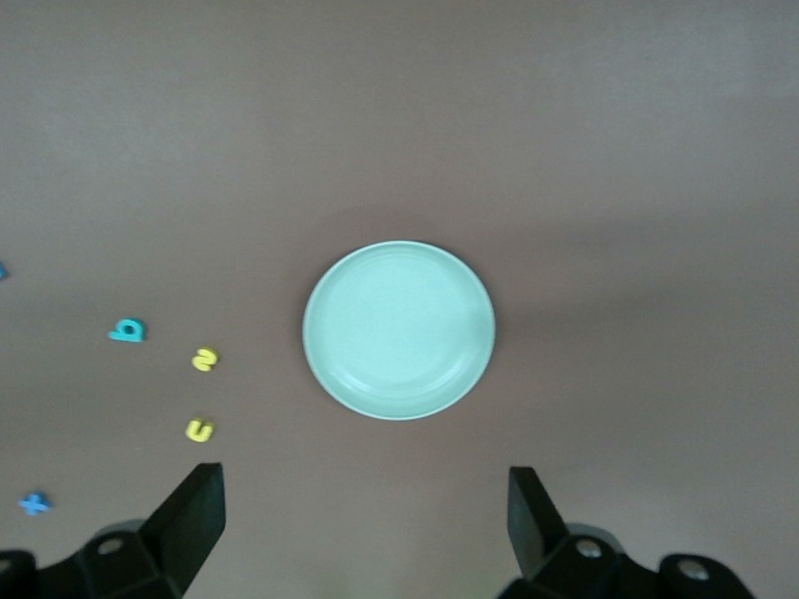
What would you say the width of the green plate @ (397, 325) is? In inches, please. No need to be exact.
8 in or so.
